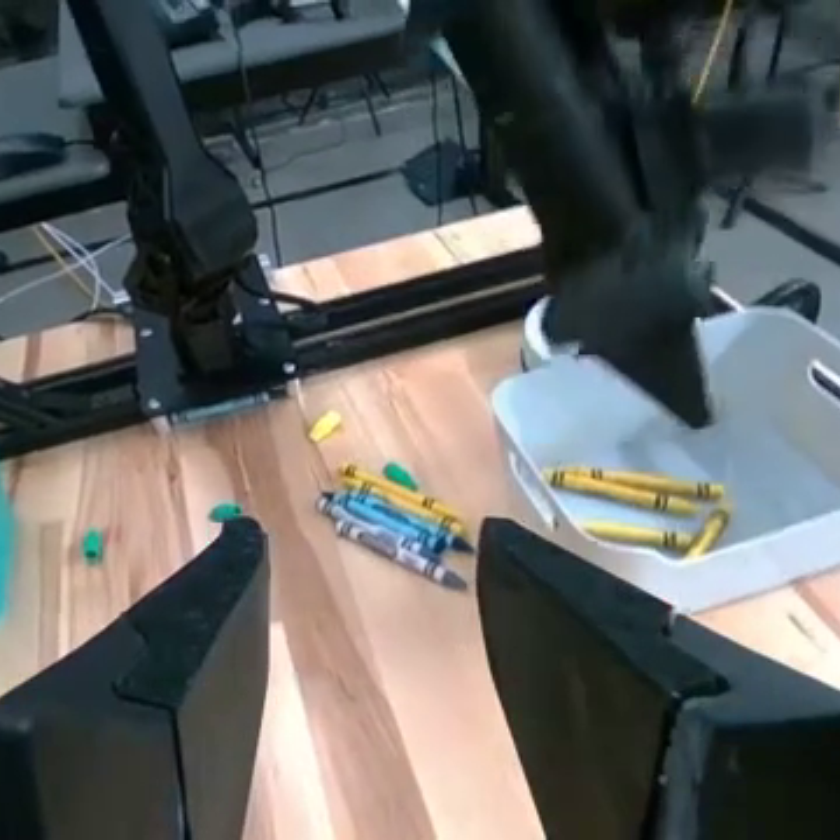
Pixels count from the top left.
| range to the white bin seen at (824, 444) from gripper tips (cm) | 43.5 |
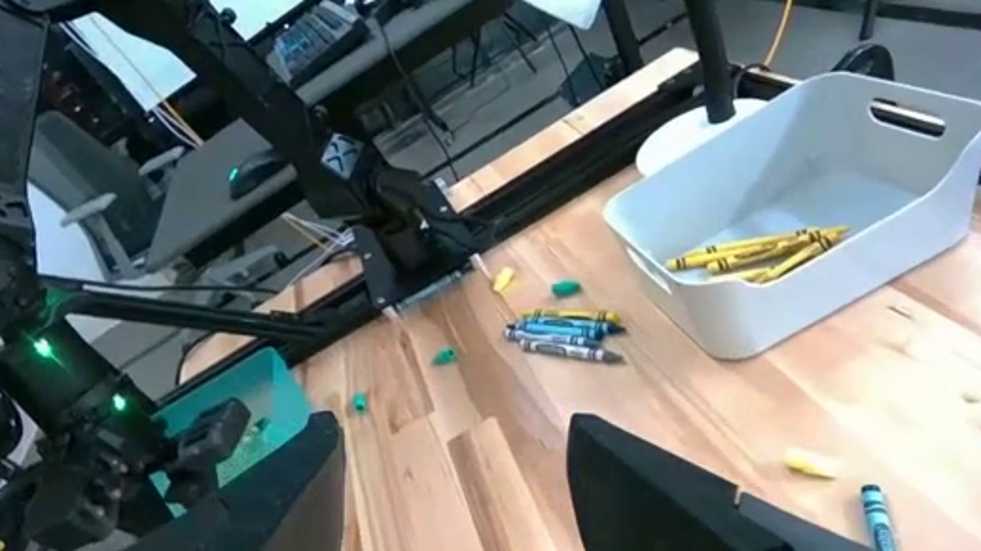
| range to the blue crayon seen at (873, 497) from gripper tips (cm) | 30.5 |
